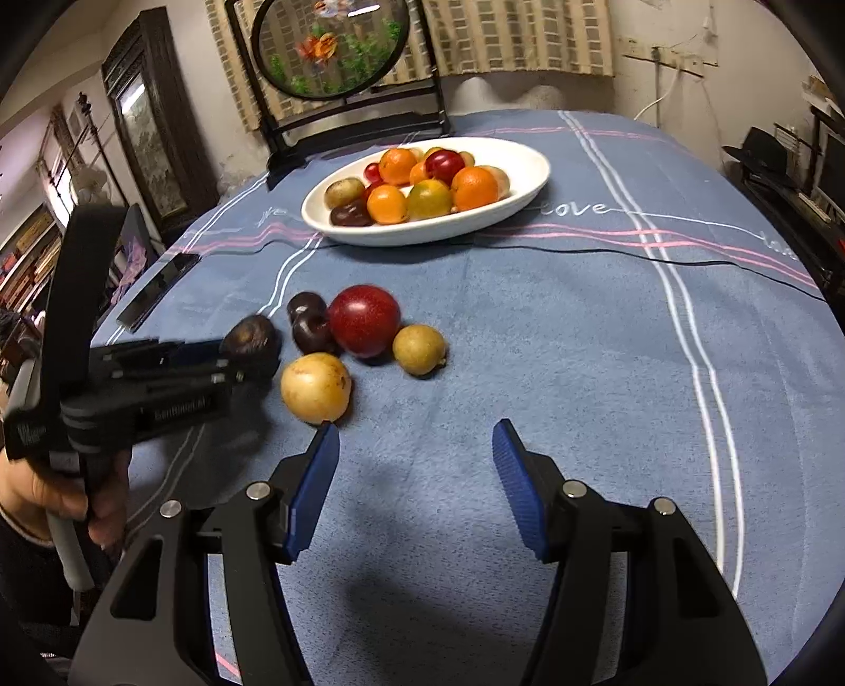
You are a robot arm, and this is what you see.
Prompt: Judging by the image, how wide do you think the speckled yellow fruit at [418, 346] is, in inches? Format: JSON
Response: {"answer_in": 1.0}

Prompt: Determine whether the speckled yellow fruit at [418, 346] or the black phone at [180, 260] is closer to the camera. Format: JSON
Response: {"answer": "speckled yellow fruit"}

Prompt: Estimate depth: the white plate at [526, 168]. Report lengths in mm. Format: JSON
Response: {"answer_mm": 289}

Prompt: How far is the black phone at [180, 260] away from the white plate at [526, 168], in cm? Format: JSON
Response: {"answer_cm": 49.2}

